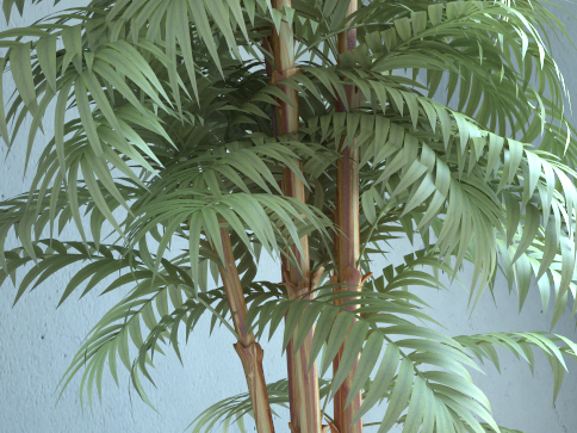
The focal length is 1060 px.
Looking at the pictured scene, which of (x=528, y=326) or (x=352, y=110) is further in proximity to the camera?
(x=528, y=326)

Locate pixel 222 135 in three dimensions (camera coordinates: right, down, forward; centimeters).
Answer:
(-8, -10, 133)

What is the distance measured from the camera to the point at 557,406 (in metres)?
2.94

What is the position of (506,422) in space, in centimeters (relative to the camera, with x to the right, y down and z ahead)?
(59, 56, 284)

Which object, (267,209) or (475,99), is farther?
(475,99)

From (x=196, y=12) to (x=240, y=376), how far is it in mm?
1547

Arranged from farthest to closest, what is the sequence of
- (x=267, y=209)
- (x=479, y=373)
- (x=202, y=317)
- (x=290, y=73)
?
(x=479, y=373)
(x=202, y=317)
(x=290, y=73)
(x=267, y=209)

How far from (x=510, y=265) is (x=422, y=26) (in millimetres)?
306

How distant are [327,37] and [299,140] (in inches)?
5.4

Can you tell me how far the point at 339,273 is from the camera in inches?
50.2

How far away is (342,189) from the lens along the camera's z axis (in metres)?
1.27

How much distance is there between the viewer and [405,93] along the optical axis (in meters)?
1.14

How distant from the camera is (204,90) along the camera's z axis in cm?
126

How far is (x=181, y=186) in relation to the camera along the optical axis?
1075mm

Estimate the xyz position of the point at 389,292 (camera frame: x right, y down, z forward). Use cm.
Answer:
(13, 10, 134)

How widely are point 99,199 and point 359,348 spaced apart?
312 millimetres

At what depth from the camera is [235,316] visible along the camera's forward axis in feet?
4.24

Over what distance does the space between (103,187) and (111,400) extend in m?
1.18

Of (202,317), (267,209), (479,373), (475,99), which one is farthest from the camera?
(479,373)

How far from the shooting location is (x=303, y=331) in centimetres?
109

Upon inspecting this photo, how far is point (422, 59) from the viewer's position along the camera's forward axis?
4.21 feet

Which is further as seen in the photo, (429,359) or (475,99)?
(475,99)

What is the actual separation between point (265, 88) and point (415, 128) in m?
0.21
